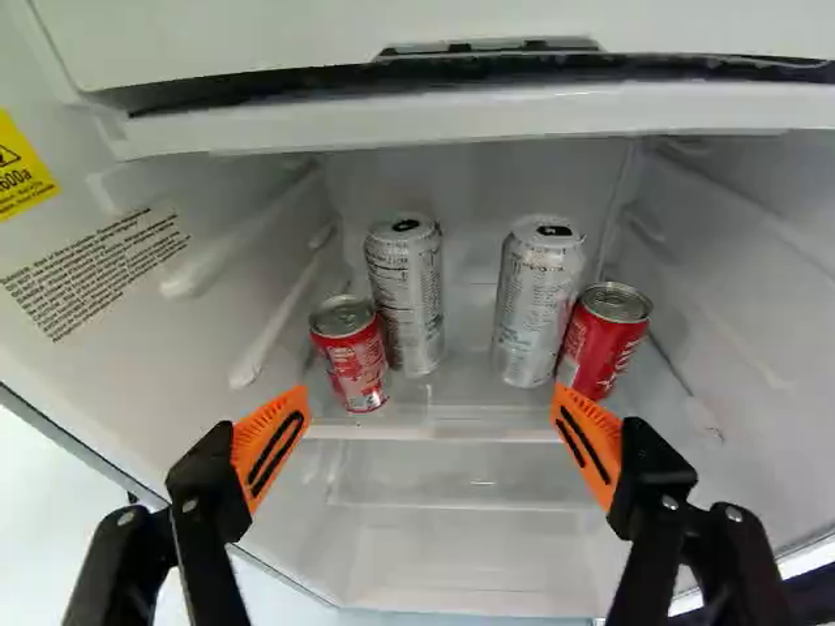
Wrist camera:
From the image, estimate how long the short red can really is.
approx. 4.4in
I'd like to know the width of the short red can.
approx. 1.9in
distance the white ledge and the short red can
approx. 7.3in
